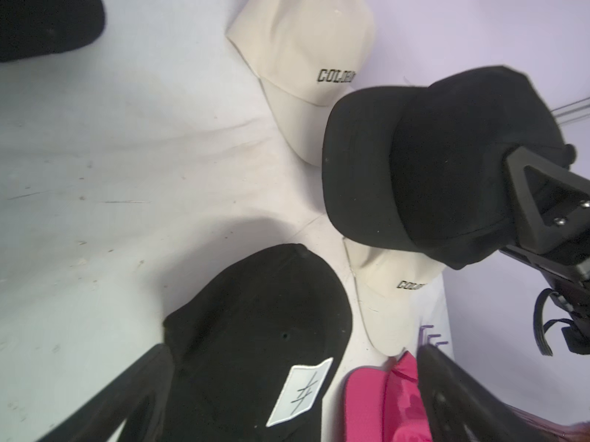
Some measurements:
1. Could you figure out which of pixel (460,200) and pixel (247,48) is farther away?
Pixel (247,48).
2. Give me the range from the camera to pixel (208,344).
15.5 cm.
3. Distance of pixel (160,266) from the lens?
18.6 cm.
